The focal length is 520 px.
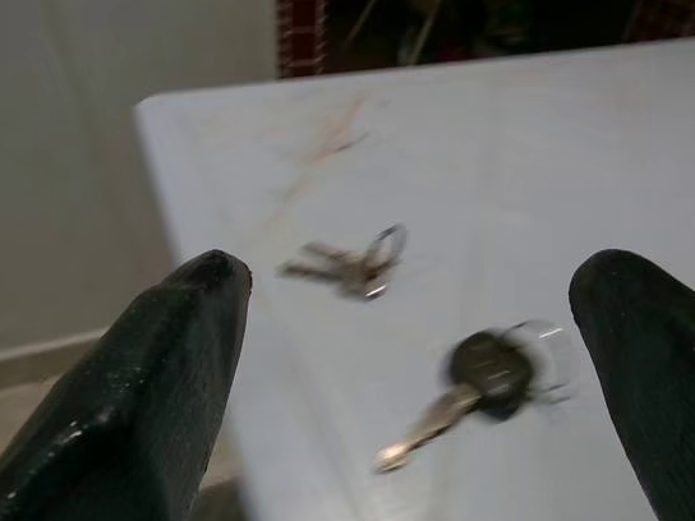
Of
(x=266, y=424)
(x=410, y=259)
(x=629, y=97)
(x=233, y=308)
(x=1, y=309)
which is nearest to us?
(x=233, y=308)

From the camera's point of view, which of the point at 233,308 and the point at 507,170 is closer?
the point at 233,308

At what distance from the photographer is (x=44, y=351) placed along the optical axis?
0.934m

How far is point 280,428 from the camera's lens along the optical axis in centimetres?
19.1

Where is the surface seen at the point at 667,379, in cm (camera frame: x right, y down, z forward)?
(4.5, 1.7, 7.2)

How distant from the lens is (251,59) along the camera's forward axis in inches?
30.70

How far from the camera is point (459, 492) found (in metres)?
0.177

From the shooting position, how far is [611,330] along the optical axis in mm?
87

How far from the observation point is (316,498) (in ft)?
0.569

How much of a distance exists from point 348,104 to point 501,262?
19.2cm

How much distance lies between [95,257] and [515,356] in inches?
32.82

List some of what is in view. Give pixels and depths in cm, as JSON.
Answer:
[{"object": "dark-headed key", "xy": [474, 391], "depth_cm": 20.0}]

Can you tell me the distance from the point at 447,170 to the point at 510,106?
126 millimetres

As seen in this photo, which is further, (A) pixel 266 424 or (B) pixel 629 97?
(B) pixel 629 97

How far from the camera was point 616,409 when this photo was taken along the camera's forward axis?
8.7 centimetres

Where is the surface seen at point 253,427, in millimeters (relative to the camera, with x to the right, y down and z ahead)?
(-34, 61, 191)

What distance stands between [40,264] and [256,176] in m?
0.705

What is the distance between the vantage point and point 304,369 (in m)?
0.211
